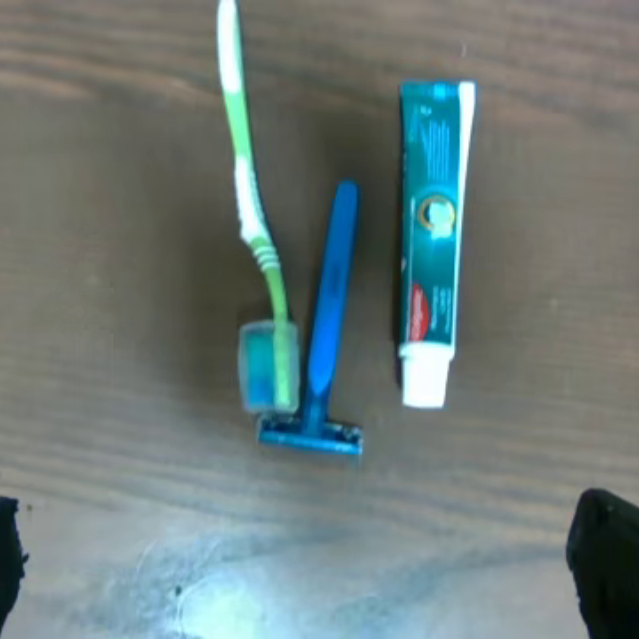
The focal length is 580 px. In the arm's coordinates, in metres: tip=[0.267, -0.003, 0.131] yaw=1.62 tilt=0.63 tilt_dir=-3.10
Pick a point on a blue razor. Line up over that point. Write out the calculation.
Blue razor: pixel (304, 432)
Going straight down, the gripper lands at: (276, 464)
Gap right in the image ~ 0.011 m
Gap up in the image ~ 0.012 m
Image right, in the arm's axes = (cos(yaw), sin(yaw)) = (cos(1.62), sin(1.62)) = (-0.049, 0.999)
Image up, in the arm's axes = (-sin(yaw), cos(yaw)) = (-0.999, -0.049)
Move = gap right * image right + gap up * image up = 0.011 * (-0.049, 0.999) + 0.012 * (-0.999, -0.049) = (-0.013, 0.010) m
Target = tip + move = (0.267, -0.003) + (-0.013, 0.010) = (0.254, 0.007) m
Distance to move = sqrt((-0.013)**2 + 0.010**2) = 0.016 m
Lined up already (within 0.02 m)? 0.016 < 0.02, so yes
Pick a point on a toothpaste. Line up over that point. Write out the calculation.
Toothpaste: pixel (439, 103)
Going straight down, the gripper lands at: (276, 464)
Gap right in the image ~ 0.070 m
Gap up in the image ~ 0.155 m
Image right, in the arm's axes = (cos(yaw), sin(yaw)) = (cos(1.62), sin(1.62)) = (-0.049, 0.999)
Image up, in the arm's axes = (-sin(yaw), cos(yaw)) = (-0.999, -0.049)
Move = gap right * image right + gap up * image up = 0.070 * (-0.049, 0.999) + 0.155 * (-0.999, -0.049) = (-0.158, 0.062) m
Target = tip + move = (0.267, -0.003) + (-0.158, 0.062) = (0.109, 0.059) m
Distance to move = sqrt((-0.158)**2 + 0.062**2) = 0.170 m
Lined up already (within 0.02 m)? 0.170 >= 0.02, so no
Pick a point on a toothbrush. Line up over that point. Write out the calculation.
Toothbrush: pixel (252, 224)
Going straight down, the gripper lands at: (276, 464)
Gap right in the image ~ -0.011 m
Gap up in the image ~ 0.101 m
Image right, in the arm's axes = (cos(yaw), sin(yaw)) = (cos(1.62), sin(1.62)) = (-0.049, 0.999)
Image up, in the arm's axes = (-sin(yaw), cos(yaw)) = (-0.999, -0.049)
Move = gap right * image right + gap up * image up = -0.011 * (-0.049, 0.999) + 0.101 * (-0.999, -0.049) = (-0.100, -0.016) m
Target = tip + move = (0.267, -0.003) + (-0.100, -0.016) = (0.167, -0.019) m
Distance to move = sqrt((-0.100)**2 + (-0.016)**2) = 0.101 m
Lined up already (within 0.02 m)? 0.101 >= 0.02, so no
